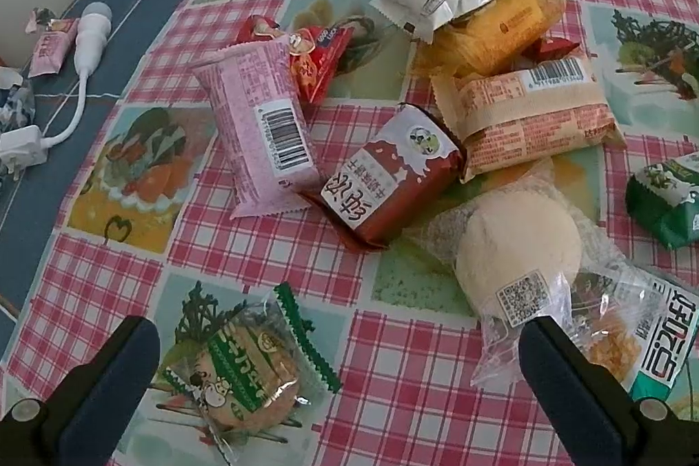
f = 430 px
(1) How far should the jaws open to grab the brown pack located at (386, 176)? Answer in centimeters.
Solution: 4 centimeters
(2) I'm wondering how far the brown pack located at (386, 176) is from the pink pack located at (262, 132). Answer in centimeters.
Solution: 7 centimeters
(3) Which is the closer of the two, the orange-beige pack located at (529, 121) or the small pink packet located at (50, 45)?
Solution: the orange-beige pack
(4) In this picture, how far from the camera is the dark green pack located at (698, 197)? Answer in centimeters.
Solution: 14 centimeters
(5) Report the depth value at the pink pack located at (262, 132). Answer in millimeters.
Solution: 222 millimeters
